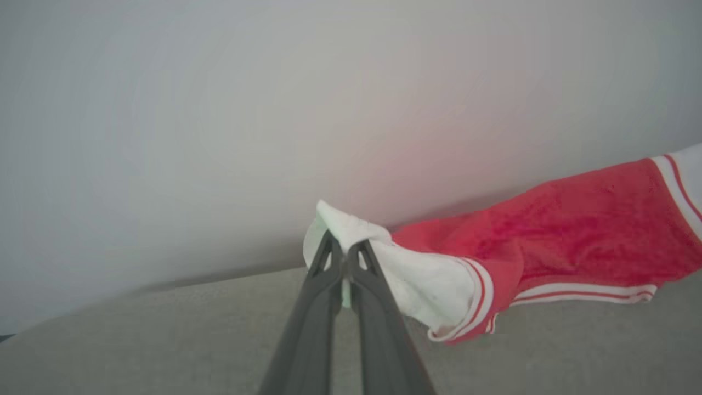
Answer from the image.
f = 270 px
What is the distance between the camera and the point at (476,374), in centimetres? Number only.

20.3

Could you estimate how far the point at (246,232) is from the camera, in centimetres? Number only.

30.9

In three-dimensional space, how far apart are the point at (476,374) and the point at (194,368), in centimetres? Number only.

21.8

In this picture, how far from the camera is the point at (289,232), in centimetres? Number only.

31.9

